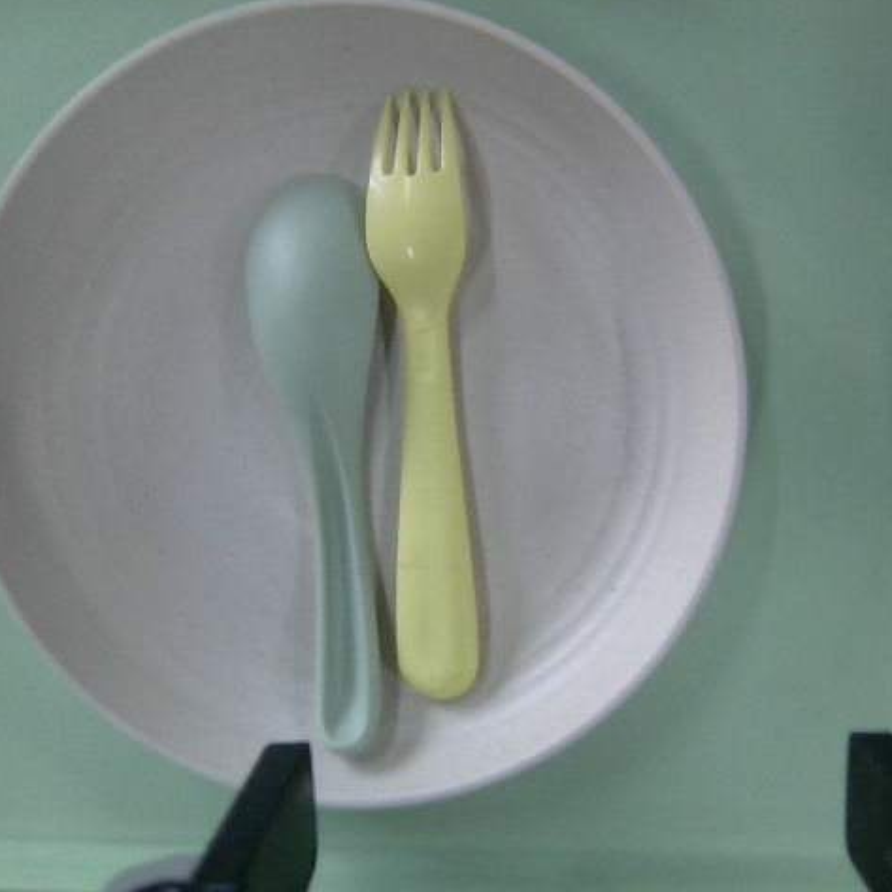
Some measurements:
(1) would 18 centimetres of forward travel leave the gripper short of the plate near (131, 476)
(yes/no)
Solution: no
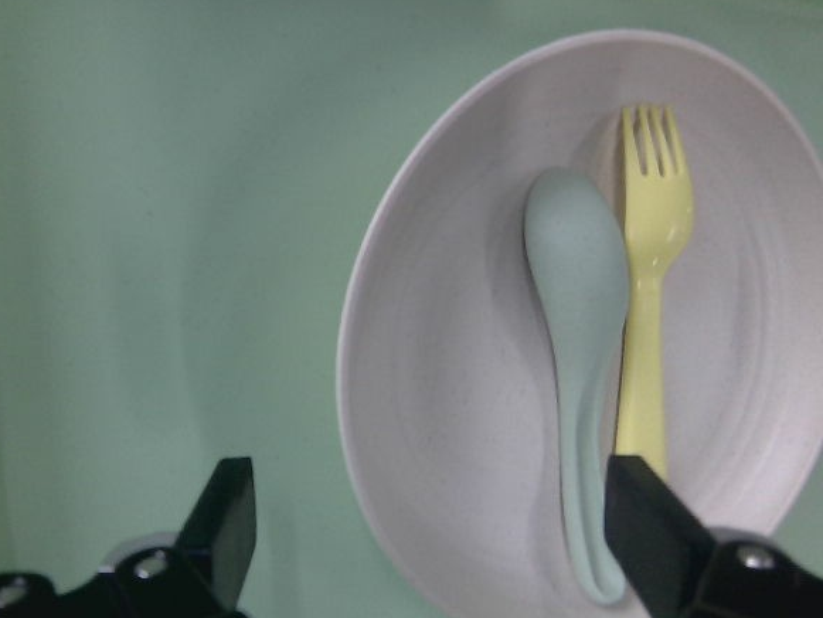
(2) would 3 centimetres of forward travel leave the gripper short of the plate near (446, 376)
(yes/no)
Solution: yes
